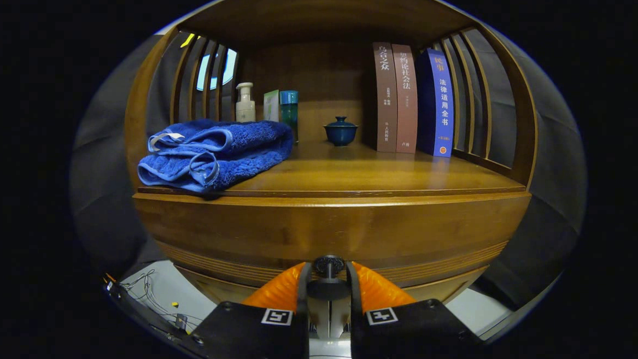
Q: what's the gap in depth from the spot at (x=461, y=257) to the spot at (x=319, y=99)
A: About 12.0 in
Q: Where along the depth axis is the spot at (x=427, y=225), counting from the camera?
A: About 4.5 in
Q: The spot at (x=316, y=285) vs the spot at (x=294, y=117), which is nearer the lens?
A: The spot at (x=316, y=285)
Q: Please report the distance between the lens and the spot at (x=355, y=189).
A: About 5.3 in
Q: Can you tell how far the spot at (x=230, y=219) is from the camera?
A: About 4.9 in
